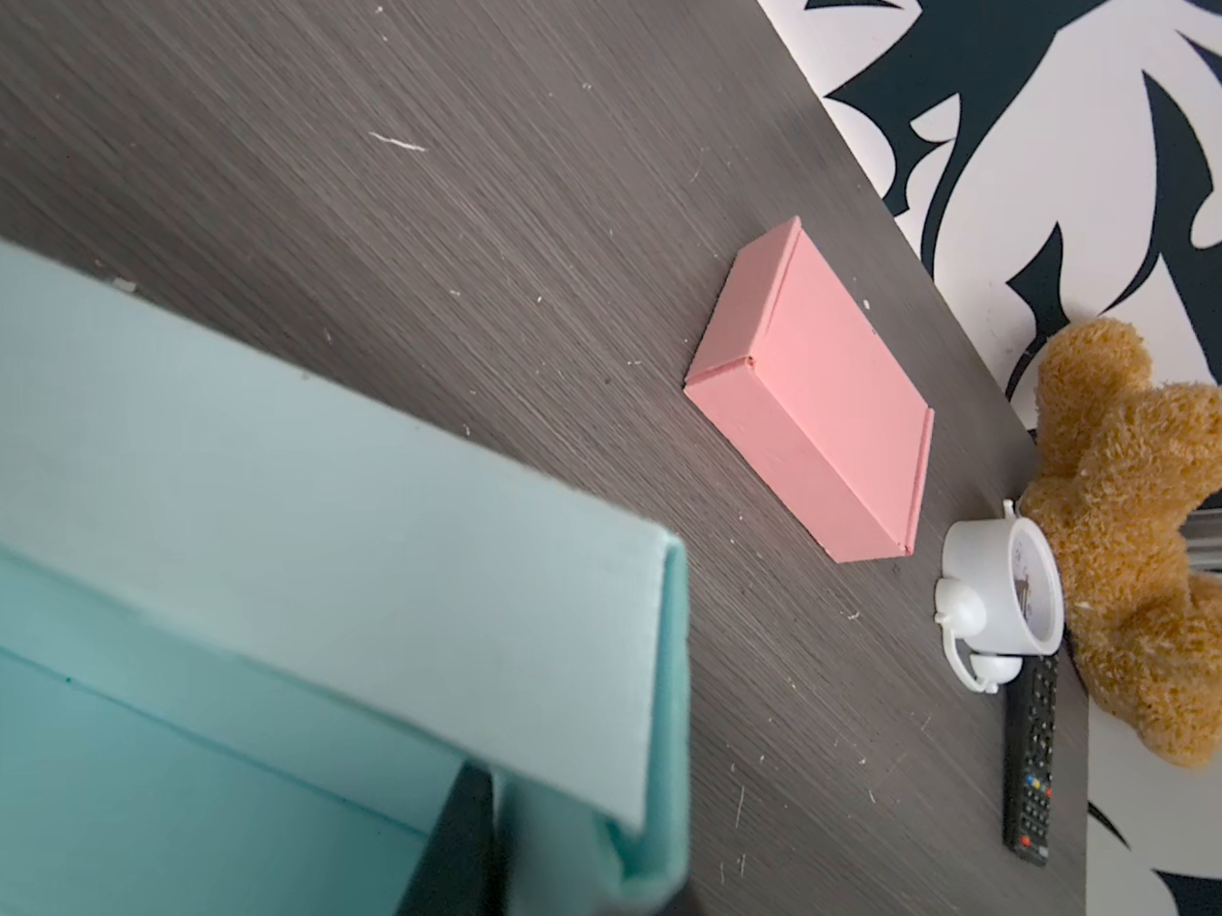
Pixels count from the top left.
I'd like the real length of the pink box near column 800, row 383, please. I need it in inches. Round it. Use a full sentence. The longest side of the pink box near column 800, row 383 is approximately 6 in.
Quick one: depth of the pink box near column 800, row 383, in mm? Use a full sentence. The estimated depth of the pink box near column 800, row 383 from the camera is 312 mm.
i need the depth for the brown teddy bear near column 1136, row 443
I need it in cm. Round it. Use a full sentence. From the viewpoint of this photo, the brown teddy bear near column 1136, row 443 is 43 cm away.
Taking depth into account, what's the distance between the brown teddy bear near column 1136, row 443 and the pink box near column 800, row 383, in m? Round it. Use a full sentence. The actual distance between the brown teddy bear near column 1136, row 443 and the pink box near column 800, row 383 is close to 0.29 m.
